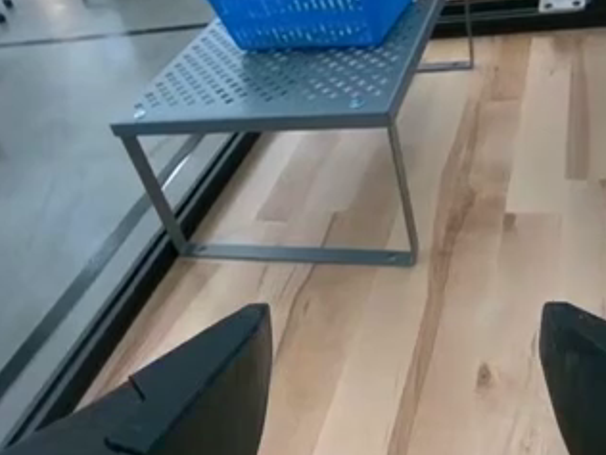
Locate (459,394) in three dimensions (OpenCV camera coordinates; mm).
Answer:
(95, 101, 372)

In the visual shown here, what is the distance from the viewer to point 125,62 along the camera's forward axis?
331.8 centimetres

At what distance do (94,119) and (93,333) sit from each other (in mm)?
2590

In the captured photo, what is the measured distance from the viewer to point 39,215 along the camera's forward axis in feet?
7.846

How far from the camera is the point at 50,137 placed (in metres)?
2.860

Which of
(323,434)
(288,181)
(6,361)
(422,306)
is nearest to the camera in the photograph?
(323,434)

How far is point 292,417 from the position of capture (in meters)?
0.393

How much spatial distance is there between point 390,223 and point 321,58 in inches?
5.64

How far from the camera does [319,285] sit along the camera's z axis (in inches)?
18.77

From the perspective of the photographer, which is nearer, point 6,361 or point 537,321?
point 537,321

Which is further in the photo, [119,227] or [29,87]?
[29,87]

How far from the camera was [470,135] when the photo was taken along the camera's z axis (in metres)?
0.572

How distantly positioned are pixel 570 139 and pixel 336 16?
0.238 metres

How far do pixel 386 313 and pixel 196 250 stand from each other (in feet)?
0.621

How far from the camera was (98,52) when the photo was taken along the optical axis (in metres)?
3.513

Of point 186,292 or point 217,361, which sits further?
point 186,292

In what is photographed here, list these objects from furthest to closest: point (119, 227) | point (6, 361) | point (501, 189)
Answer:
1. point (119, 227)
2. point (6, 361)
3. point (501, 189)

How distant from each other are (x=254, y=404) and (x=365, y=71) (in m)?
0.363

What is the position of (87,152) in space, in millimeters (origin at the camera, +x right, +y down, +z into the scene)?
(-892, -313, 2662)

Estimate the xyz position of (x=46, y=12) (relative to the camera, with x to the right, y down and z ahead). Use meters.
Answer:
(-1.727, -1.461, 4.325)

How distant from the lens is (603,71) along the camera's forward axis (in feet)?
1.951

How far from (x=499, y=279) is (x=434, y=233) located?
73 millimetres

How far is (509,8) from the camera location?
729 millimetres
